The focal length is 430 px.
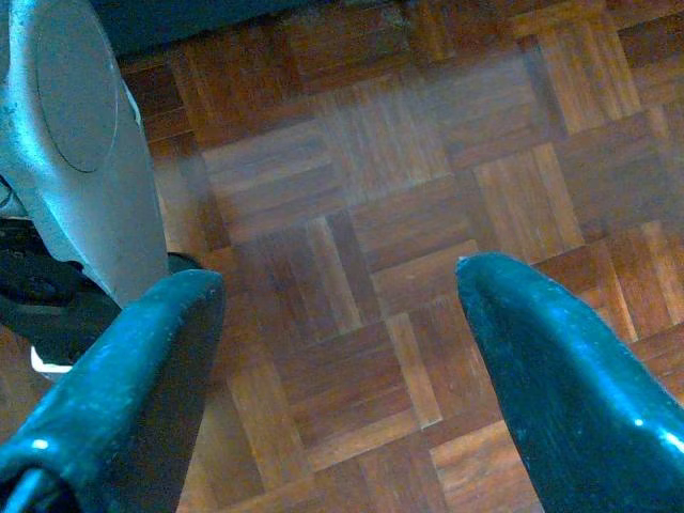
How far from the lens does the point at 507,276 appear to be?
0.081 meters

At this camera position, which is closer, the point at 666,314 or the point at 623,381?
the point at 623,381

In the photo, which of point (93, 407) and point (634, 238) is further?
point (634, 238)

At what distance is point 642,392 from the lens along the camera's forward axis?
2.17 inches

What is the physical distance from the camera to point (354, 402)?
19.19 inches

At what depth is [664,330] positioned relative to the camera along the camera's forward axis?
0.541 meters

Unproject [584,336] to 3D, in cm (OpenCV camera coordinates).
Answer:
(3.6, 1.2, 6.3)

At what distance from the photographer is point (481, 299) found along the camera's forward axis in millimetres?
88

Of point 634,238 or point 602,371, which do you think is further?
point 634,238

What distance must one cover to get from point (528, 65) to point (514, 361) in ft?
1.818

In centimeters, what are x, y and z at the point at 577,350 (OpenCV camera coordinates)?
(3.4, 1.4, 6.1)

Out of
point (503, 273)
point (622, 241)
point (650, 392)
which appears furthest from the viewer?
point (622, 241)

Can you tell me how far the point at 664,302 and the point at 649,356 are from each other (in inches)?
2.79

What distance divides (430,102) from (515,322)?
0.493 metres

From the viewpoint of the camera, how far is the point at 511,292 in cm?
7.7

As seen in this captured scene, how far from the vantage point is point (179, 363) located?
0.071 meters

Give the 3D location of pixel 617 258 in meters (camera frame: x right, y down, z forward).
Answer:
(0.347, 0.008, 0.533)

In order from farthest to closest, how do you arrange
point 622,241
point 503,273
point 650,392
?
point 622,241
point 503,273
point 650,392

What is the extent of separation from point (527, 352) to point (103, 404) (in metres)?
0.064

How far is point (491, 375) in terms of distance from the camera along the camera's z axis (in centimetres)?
8.8

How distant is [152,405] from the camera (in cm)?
6.1

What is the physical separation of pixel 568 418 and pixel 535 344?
11 millimetres
